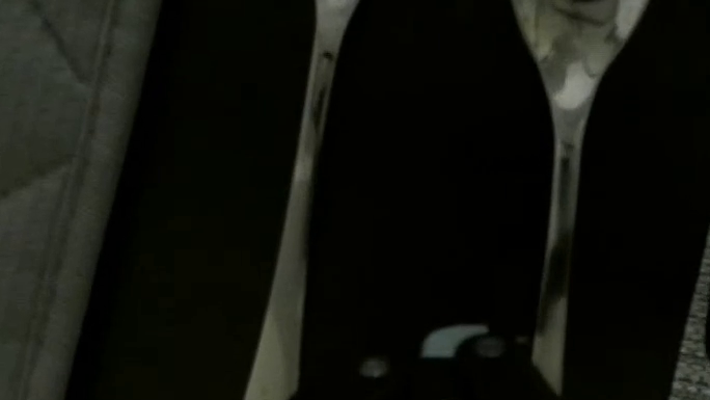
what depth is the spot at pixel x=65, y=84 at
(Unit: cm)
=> 17.5 centimetres
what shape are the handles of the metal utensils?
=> they're long and slim, getting wider toward the bottom end.
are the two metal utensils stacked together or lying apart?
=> they're lying apart with a gap between them.
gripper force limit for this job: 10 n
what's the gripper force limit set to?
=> the gripper force limit is 10 n.
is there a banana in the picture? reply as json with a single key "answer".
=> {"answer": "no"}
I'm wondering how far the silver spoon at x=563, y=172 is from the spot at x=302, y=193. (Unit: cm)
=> 5.9 centimetres
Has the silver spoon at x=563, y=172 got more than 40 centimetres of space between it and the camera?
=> nope
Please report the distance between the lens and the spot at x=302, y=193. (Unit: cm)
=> 17.5 centimetres
